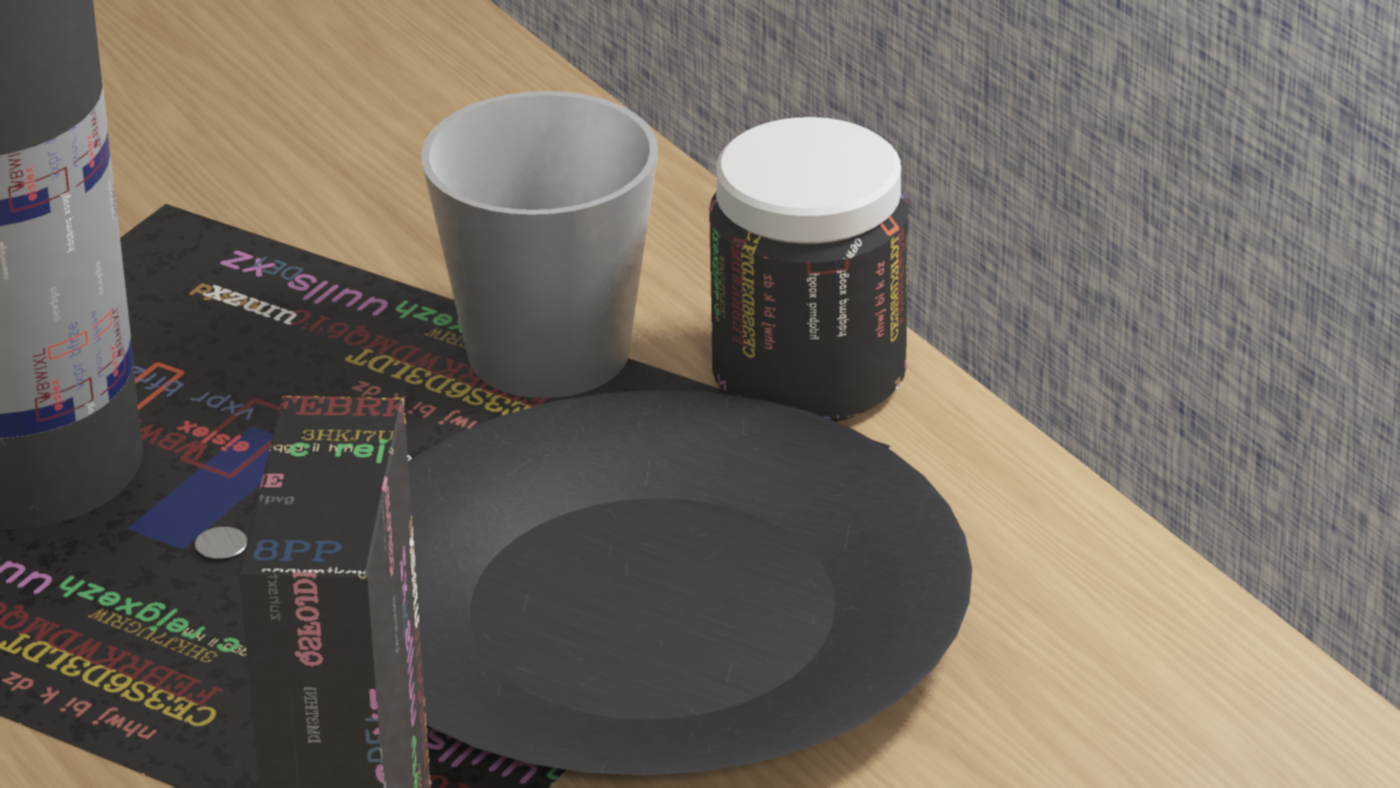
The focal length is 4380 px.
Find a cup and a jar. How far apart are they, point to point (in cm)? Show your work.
Cup: pixel (547, 264), depth ≈ 158.5 cm
Jar: pixel (809, 267), depth ≈ 156.6 cm
Offset across the image ≈ 9.4 cm
Depth offset = 158.5 - 156.6 = 1.9 cm
Total distance = √(offset across the image² + depth offset²) = √(9.4² + 1.9²) = 9.6 cm
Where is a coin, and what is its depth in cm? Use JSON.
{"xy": [221, 544], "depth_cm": 155.4}
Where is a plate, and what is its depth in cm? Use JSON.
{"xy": [674, 581], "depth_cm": 152.8}
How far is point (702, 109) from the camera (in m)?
2.348
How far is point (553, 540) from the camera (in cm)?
154.9
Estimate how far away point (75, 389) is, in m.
1.545
